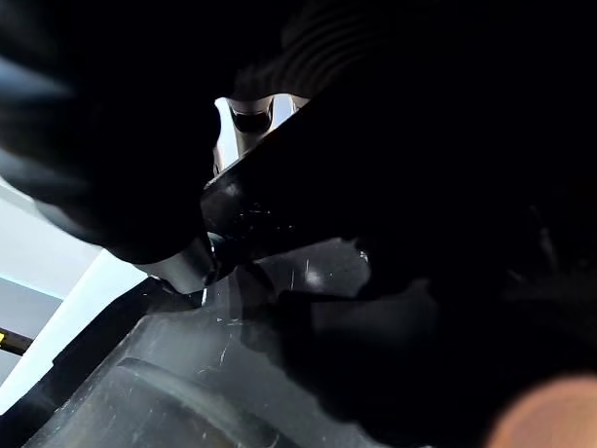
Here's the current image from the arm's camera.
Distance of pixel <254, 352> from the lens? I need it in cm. 11.1
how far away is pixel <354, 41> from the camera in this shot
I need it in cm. 6.8
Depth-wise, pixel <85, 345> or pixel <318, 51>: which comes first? pixel <318, 51>
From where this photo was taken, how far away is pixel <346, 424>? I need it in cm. 8.4
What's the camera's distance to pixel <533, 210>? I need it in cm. 8.2
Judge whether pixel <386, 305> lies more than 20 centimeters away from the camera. Nope.
